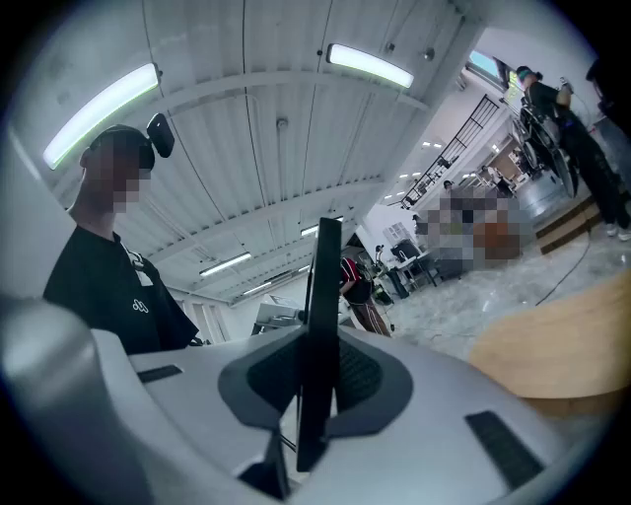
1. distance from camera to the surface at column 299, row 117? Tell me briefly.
134 cm from the camera.
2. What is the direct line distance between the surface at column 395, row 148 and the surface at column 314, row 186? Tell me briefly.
About 193 cm.
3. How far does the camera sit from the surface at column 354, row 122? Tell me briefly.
Somewhere near 168 cm.
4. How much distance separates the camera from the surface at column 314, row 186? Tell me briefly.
258 cm.
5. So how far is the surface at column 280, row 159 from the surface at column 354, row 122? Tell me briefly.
Estimated: 118 cm.
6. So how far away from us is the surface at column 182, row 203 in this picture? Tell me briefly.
About 148 cm.
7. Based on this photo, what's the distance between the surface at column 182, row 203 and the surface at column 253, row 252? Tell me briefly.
The distance is about 222 cm.
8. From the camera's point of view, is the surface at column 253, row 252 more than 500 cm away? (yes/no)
No
